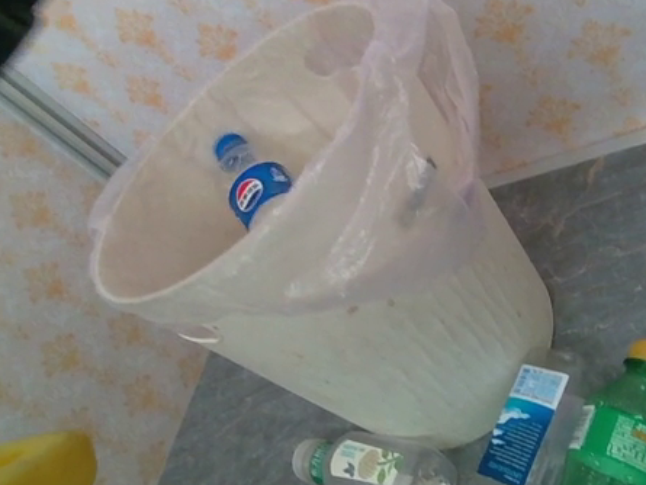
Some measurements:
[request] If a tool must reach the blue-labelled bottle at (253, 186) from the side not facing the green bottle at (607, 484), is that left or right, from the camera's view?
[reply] Left.
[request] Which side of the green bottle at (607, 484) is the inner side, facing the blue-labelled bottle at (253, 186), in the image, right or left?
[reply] Left.
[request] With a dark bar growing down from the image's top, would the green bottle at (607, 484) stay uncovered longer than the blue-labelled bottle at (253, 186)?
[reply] Yes.
